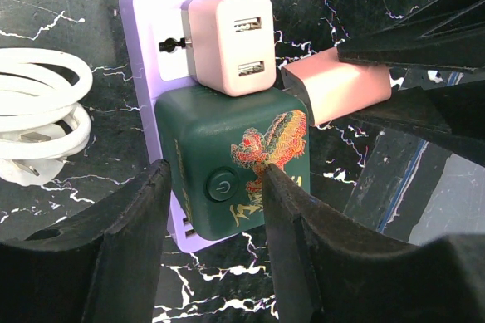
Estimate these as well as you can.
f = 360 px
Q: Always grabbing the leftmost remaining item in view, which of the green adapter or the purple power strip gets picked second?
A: The green adapter
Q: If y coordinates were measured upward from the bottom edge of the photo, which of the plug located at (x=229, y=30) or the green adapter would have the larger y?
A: The plug
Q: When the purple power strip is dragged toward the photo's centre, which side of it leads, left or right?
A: Right
